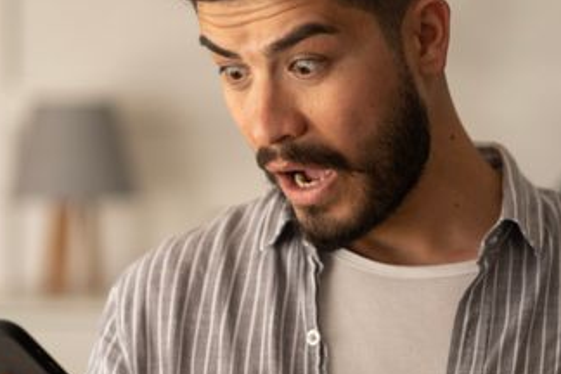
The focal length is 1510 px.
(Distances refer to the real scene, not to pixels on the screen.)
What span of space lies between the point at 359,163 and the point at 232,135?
1948 millimetres

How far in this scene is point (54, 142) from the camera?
3.22m

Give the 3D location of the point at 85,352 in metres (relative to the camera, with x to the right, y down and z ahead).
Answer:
(-0.39, 0.33, 3.05)

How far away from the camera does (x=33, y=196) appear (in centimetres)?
320

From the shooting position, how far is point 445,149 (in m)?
1.63

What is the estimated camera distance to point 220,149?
135 inches

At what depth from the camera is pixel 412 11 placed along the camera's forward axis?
60.7 inches

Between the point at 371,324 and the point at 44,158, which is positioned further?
the point at 44,158

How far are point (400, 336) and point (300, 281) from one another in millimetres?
124

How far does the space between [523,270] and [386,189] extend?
19 cm

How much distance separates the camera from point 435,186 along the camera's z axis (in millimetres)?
1621

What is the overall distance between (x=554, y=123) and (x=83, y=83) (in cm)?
107

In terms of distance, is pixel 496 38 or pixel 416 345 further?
pixel 496 38

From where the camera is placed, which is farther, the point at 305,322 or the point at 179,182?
the point at 179,182

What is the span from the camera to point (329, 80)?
4.76 feet

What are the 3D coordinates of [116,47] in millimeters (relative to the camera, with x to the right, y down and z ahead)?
(-369, -314, 3439)

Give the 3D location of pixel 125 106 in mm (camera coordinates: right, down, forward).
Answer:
(-349, -182, 3436)

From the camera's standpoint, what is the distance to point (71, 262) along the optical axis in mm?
3408

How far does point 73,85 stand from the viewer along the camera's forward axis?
11.3 ft

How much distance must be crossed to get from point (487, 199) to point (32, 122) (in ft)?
5.91

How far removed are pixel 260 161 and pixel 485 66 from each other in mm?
2036
